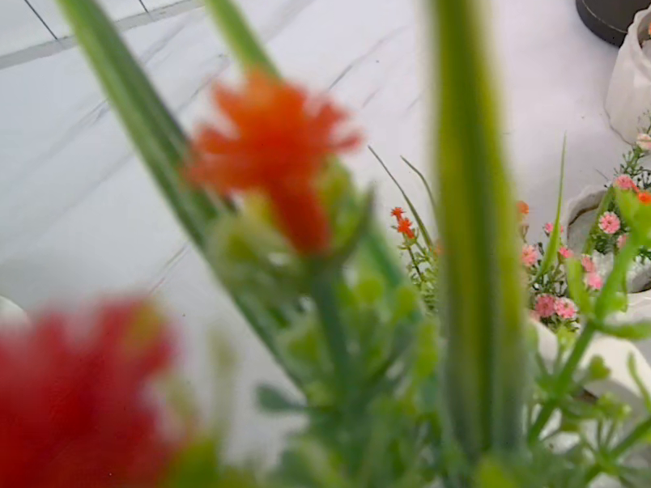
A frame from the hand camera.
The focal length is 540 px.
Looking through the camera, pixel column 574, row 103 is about 44 centimetres away.
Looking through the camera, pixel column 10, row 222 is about 49 centimetres away.
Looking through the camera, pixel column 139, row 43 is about 55 centimetres away.
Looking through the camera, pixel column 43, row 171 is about 51 centimetres away.
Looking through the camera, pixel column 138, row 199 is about 48 centimetres away.
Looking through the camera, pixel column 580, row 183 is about 41 centimetres away.
